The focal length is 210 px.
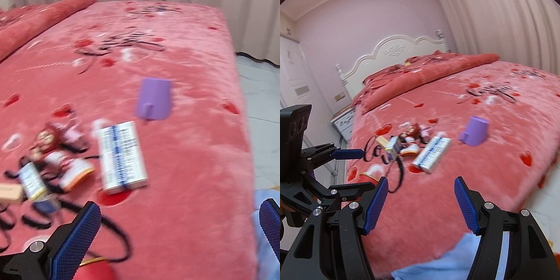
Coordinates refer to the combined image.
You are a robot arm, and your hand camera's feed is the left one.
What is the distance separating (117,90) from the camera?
1.464 ft

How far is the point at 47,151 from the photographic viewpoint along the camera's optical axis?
312mm

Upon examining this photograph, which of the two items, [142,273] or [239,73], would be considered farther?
[239,73]

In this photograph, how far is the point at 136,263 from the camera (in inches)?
8.06

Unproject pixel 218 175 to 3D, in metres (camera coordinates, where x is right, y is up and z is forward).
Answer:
(0.117, -0.054, 0.289)

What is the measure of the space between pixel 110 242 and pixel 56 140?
0.607ft

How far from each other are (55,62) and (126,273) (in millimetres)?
637

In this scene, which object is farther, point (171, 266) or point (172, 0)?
point (172, 0)

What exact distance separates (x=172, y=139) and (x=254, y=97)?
122.7cm

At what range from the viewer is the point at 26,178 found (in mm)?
263

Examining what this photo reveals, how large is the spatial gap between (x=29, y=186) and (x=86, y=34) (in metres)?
0.74

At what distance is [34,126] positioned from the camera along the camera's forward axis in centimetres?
39.1

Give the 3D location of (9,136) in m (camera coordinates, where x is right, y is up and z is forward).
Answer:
(-0.287, 0.012, 0.380)

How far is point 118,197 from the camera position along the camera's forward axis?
0.27 m

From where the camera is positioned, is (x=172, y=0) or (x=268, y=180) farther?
(x=172, y=0)

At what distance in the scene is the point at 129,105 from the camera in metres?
0.40

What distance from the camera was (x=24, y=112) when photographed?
0.43m

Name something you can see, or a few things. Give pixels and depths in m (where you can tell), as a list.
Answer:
- white-and-blue box [122,157]: 0.291 m
- pink bed [187,61]: 0.532 m
- purple cup [154,98]: 0.358 m
- tan box [1,192]
